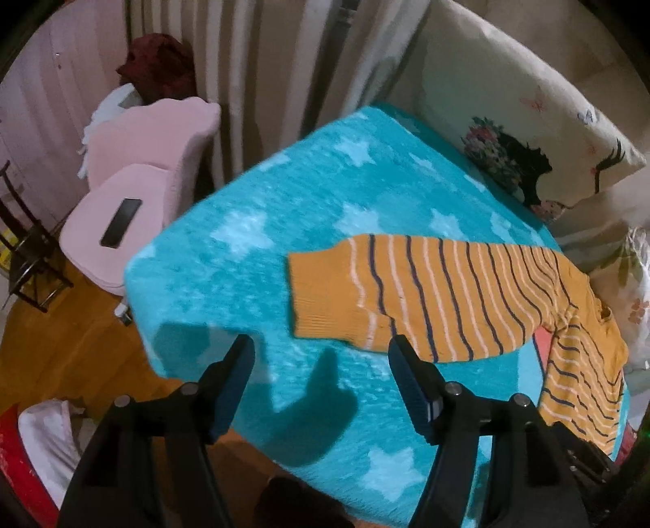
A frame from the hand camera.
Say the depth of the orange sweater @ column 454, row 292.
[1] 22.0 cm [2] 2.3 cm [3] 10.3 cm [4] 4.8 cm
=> [1] 22.0 cm
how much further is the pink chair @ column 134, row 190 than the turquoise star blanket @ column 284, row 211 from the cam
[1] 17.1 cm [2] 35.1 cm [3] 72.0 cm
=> [2] 35.1 cm
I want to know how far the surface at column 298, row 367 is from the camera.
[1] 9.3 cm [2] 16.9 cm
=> [2] 16.9 cm
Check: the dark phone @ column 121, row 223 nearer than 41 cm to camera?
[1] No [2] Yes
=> [1] No
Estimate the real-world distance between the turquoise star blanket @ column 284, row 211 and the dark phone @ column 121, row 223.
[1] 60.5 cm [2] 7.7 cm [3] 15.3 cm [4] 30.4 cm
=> [1] 60.5 cm
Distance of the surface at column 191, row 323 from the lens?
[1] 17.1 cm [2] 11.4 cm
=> [1] 17.1 cm
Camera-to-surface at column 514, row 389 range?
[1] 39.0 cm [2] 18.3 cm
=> [2] 18.3 cm
